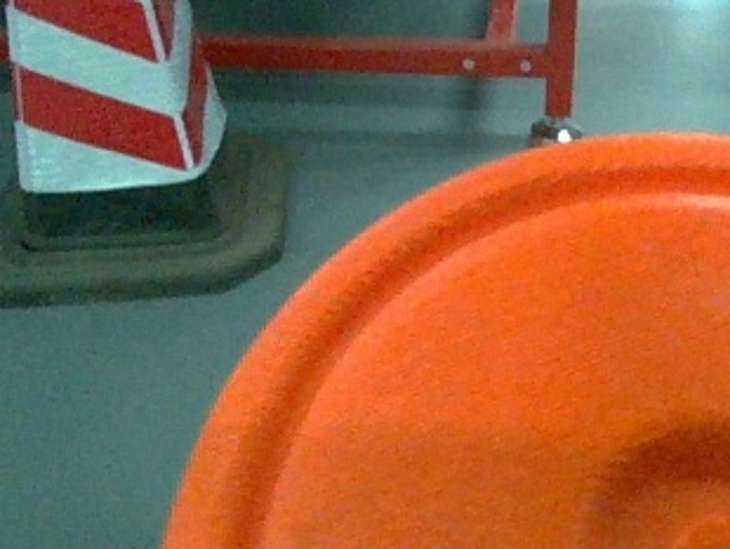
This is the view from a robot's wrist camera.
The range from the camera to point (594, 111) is 1500 mm.
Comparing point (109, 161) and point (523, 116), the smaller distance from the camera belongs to point (109, 161).
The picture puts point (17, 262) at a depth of 1174 mm.
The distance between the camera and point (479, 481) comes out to 80 mm.
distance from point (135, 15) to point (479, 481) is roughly 1062 mm
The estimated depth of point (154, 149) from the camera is 1131 mm.
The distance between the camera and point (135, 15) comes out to 1065 mm.
